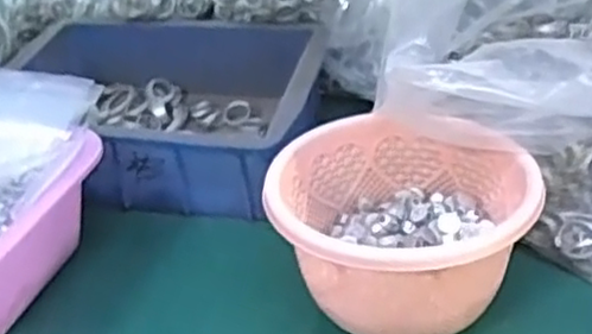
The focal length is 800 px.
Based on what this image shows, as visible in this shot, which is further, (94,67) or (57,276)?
(94,67)

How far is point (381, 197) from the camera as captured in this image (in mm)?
515

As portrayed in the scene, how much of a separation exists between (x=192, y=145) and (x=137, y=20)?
200mm

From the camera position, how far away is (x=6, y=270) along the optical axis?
0.452 m

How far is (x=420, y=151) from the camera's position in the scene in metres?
0.506

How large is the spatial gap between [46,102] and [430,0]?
26.6 cm

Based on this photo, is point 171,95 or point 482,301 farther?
point 171,95

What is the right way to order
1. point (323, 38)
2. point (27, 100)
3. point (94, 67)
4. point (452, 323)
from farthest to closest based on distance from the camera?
1. point (94, 67)
2. point (323, 38)
3. point (27, 100)
4. point (452, 323)

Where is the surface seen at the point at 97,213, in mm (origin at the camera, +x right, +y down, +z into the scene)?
(-143, 33, 577)

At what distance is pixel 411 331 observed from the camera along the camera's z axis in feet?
1.408

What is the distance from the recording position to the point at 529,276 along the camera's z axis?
1.595 feet

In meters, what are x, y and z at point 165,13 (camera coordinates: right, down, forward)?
(-0.110, -0.129, 0.671)

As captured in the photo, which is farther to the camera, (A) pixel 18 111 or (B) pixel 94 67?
(B) pixel 94 67

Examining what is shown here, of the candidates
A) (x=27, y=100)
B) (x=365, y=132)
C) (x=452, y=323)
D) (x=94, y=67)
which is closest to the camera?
(x=452, y=323)

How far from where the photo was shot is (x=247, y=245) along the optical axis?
1.778 feet

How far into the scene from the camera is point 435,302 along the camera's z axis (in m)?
0.411

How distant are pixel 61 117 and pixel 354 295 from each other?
0.802ft

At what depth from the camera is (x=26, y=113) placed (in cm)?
54.3

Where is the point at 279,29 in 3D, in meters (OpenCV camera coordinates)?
(-0.014, -0.113, 0.654)

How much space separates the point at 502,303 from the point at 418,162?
0.103m

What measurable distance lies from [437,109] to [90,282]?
10.03 inches

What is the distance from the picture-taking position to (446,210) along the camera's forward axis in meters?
0.481

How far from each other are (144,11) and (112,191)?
0.179 meters
